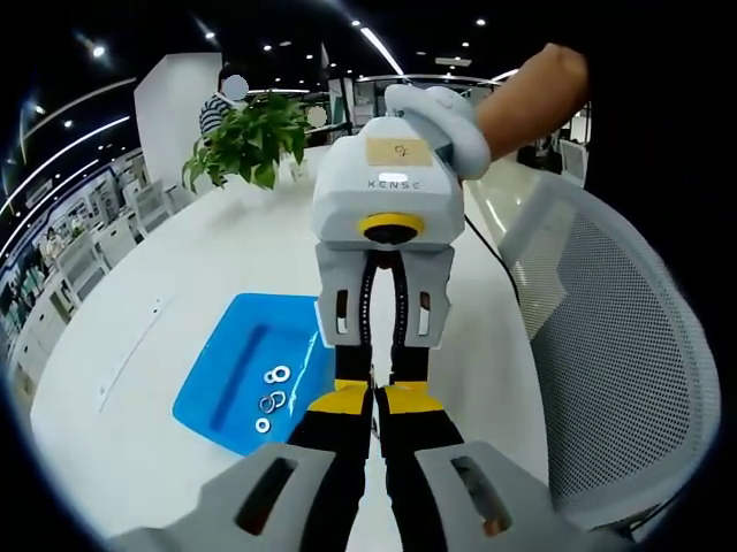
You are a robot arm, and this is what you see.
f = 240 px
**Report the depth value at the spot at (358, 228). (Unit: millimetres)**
99mm.

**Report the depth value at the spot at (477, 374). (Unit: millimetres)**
213mm.

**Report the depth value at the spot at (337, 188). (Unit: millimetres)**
83mm.

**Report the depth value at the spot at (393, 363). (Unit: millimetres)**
142mm.

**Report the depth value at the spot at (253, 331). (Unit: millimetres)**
268mm.

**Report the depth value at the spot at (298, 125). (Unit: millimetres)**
534mm.

